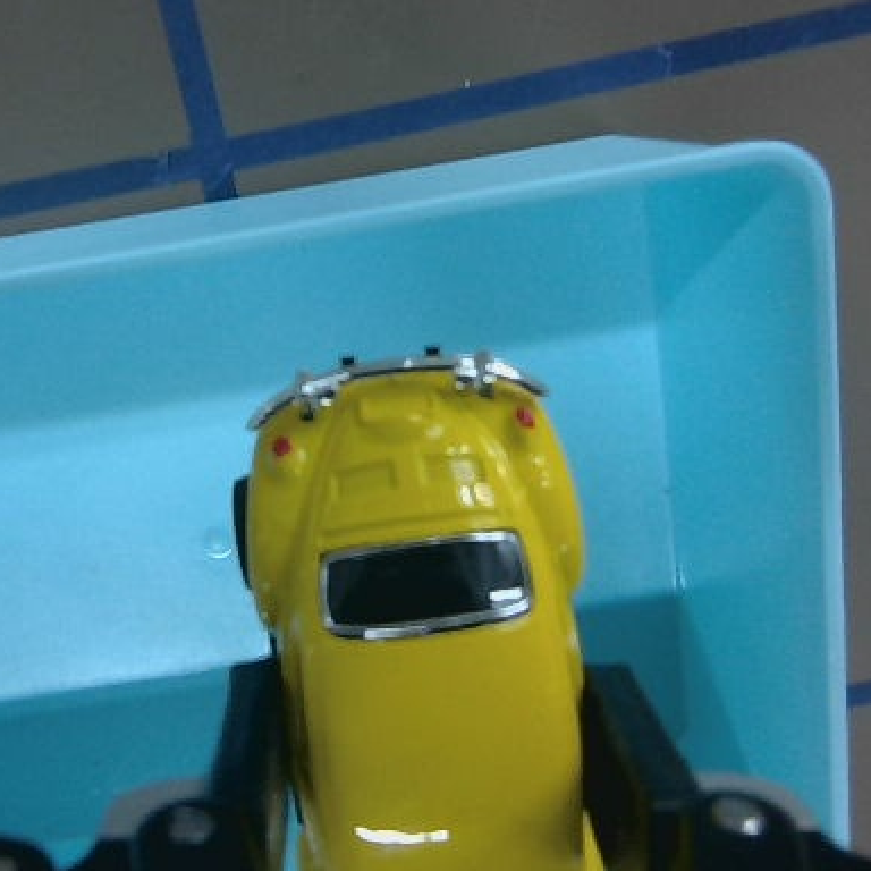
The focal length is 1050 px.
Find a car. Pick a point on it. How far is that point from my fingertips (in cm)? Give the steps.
Where the fingertips would meet: pixel (434, 731), depth ≈ 16.0 cm
Car: pixel (411, 550), depth ≈ 12.9 cm
Forward = object depth - fingertip depth = 12.9 - 16.0 = -3.1 cm
Right of the fingertips ≈ -0.5 cm
Down from the fingertips ≈ -3.4 cm
Distance = sqrt(forward^2 + right^2 + down^2) = sqrt((-3.1)^2 + (-0.5)^2 + (-3.4)^2) = 4.6 cm
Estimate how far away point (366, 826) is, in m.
0.13
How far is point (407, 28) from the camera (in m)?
0.29
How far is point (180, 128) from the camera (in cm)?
29.8
